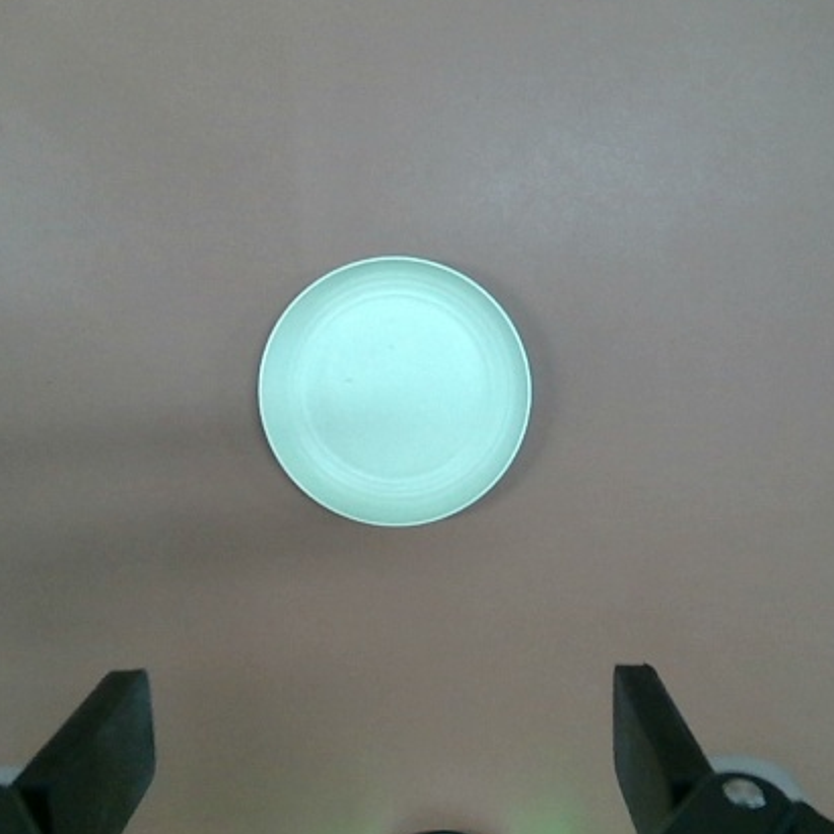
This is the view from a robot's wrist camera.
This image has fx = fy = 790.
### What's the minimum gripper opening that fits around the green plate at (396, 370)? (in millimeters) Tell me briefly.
The span of the green plate at (396, 370) from edge to edge is 222 mm.

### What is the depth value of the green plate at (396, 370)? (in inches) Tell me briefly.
The range from the camera to the green plate at (396, 370) is 25.9 in.

